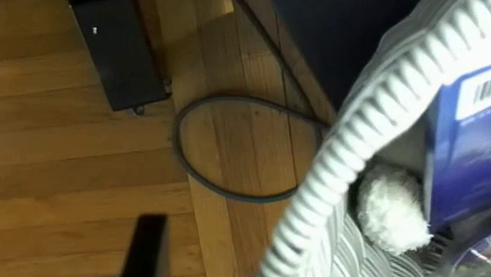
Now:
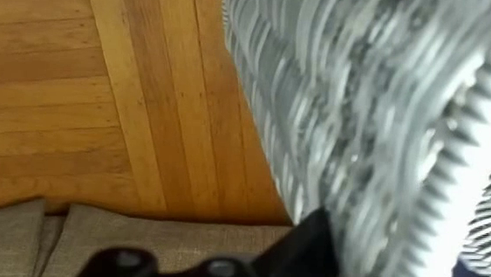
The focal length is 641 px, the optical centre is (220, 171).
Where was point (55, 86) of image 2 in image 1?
out of view
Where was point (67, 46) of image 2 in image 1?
out of view
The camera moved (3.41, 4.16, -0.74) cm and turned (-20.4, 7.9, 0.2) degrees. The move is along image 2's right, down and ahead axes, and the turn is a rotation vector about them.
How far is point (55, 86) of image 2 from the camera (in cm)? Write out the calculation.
In image 1: out of view, so can't triangulate
Depth by eye ≈ 110.3 cm
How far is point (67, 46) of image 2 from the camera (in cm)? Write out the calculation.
In image 1: out of view, so can't triangulate
Depth by eye ≈ 105.0 cm
